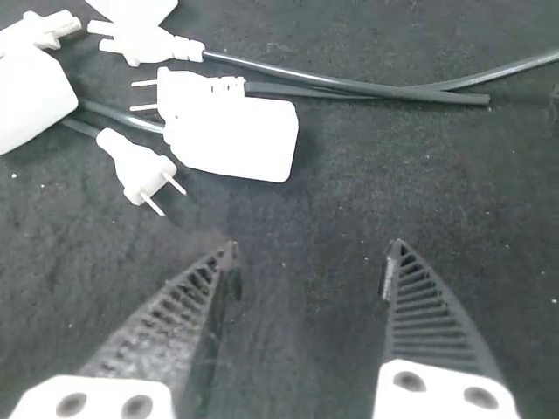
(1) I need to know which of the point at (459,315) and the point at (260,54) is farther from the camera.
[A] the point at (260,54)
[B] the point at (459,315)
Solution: [A]
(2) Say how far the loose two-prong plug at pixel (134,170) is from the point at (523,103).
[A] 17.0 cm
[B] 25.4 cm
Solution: [A]
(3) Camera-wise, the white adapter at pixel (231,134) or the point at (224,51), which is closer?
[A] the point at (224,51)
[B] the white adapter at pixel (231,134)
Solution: [B]
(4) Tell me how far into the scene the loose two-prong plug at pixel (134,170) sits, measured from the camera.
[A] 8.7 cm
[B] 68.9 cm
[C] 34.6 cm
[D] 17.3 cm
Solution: [D]
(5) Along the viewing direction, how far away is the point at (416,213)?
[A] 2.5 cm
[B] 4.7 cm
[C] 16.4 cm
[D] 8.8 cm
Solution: [C]
